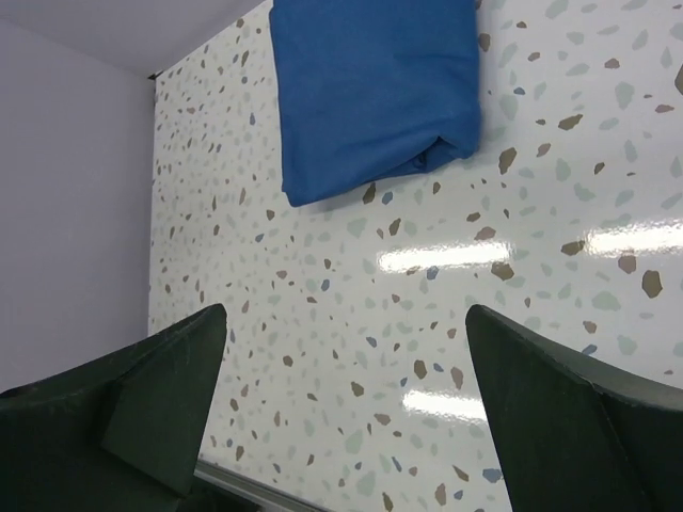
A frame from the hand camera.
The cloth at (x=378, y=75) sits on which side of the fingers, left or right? Looks like right.
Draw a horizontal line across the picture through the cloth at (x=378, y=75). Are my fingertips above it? No.
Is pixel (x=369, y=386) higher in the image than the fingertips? No.
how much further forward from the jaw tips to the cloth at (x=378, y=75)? 337 mm or so.
